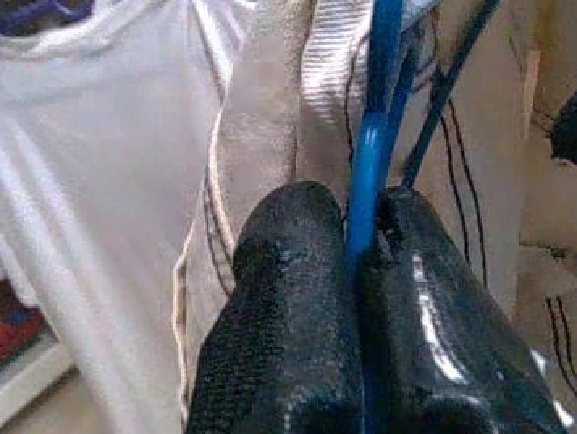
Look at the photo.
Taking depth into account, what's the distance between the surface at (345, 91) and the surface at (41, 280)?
I'd say 65.1 cm.
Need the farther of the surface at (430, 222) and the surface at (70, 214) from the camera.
The surface at (70, 214) is deeper.
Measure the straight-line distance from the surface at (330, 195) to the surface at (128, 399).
My estimate is 74.8 cm.
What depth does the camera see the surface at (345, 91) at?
It's roughly 9.8 cm from the lens.
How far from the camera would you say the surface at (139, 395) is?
78.2 cm.
